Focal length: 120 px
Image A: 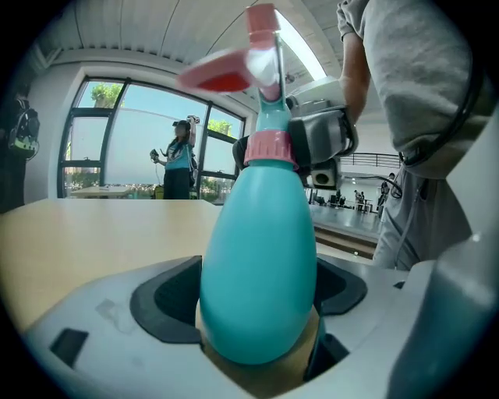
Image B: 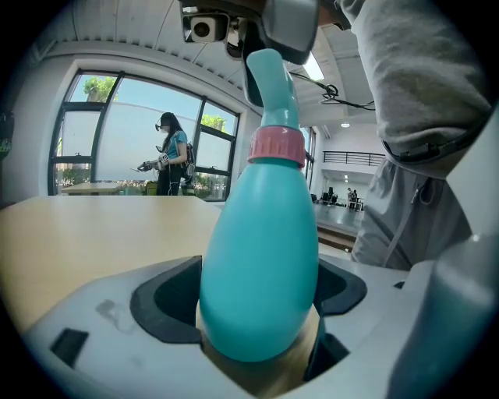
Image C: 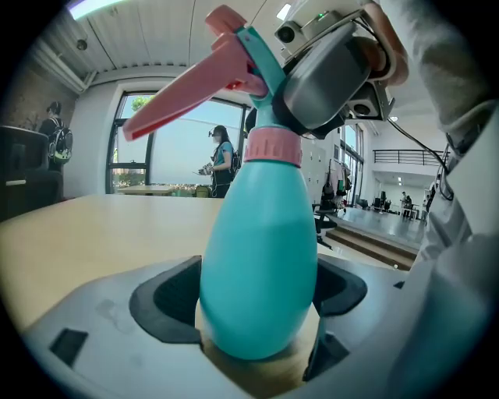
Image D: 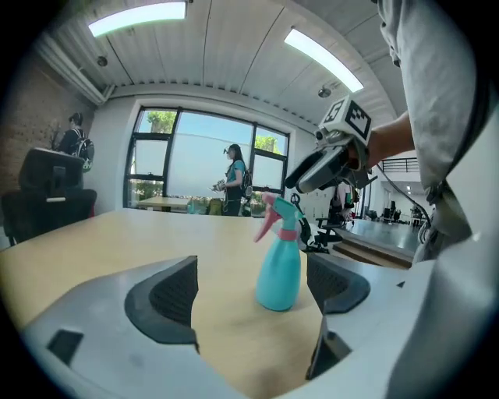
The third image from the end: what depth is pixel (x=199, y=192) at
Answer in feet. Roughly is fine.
I'd estimate 8 ft.

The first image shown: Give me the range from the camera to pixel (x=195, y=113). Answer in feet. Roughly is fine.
Its depth is about 6 ft.

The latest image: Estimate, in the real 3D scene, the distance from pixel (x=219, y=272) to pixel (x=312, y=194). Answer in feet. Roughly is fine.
~8 ft

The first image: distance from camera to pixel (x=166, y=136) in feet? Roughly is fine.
5 ft, roughly.

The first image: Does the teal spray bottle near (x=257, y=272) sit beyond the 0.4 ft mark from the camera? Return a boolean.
false

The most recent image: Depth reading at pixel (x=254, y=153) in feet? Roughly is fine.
Approximately 8 ft.

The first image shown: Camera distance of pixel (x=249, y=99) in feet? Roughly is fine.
7 ft from the camera.

